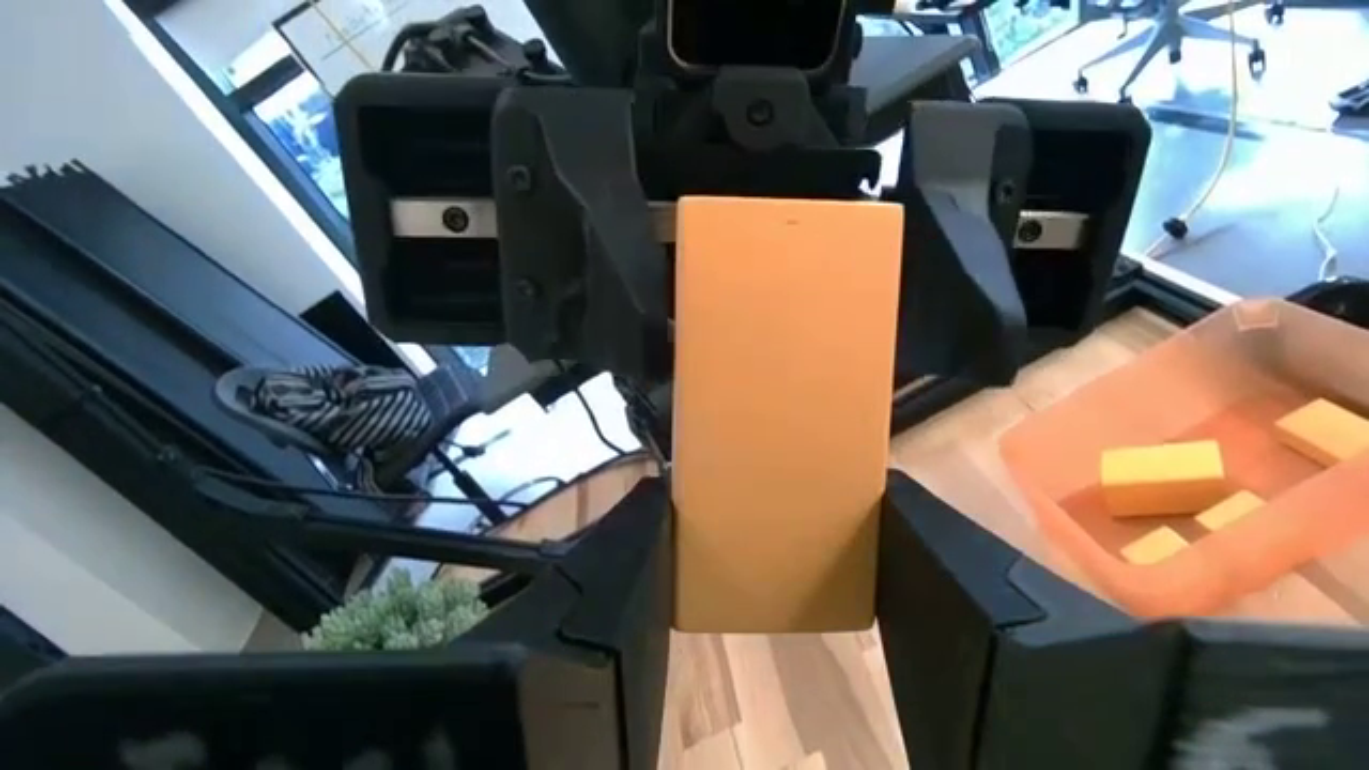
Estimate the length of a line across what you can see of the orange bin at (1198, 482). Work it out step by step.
True size ≈ 15.2 cm
Edge pixels: (1160, 345), (1277, 579)
Apparent size = √((1277 - 1160)² + (579 - 345)²) = 262 px
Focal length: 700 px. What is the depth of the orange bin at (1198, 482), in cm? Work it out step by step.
Depth = focal length · true size / apparent size = 700 · 15.2 / 262 = 40.6 cm
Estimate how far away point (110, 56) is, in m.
2.83
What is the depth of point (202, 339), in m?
2.59
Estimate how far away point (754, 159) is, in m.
0.16
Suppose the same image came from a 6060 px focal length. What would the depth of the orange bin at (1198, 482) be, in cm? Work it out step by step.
Depth = focal length · true size / apparent size = 6060 · 15.2 / 262 = 351.6 cm
